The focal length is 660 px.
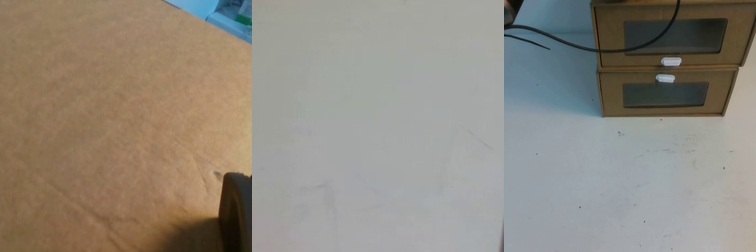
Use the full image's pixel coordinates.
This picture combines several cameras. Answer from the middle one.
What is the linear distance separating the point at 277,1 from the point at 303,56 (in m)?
0.062

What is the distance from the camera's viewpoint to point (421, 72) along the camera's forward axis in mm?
359

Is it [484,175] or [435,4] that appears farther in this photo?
[435,4]

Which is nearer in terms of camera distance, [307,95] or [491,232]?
[491,232]

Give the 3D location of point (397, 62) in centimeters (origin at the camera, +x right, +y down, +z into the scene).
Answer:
(1.1, -3.5, 36.6)

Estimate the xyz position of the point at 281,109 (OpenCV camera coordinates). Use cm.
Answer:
(-5.0, -0.8, 34.1)

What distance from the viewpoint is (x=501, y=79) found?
1.156 ft

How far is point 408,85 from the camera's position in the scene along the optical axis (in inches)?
13.84

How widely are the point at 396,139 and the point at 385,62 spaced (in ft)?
0.197

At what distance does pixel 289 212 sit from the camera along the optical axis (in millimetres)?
291

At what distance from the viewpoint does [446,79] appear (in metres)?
0.354

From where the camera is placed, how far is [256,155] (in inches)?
12.50

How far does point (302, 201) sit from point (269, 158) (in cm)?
3.2

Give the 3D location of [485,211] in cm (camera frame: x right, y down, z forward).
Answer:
(4.5, 3.6, 29.0)

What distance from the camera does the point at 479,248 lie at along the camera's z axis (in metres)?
0.277

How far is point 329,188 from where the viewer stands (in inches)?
11.86

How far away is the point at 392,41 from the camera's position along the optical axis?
0.381 m

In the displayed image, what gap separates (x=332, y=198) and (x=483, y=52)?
129 millimetres

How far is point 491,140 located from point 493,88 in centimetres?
3.8
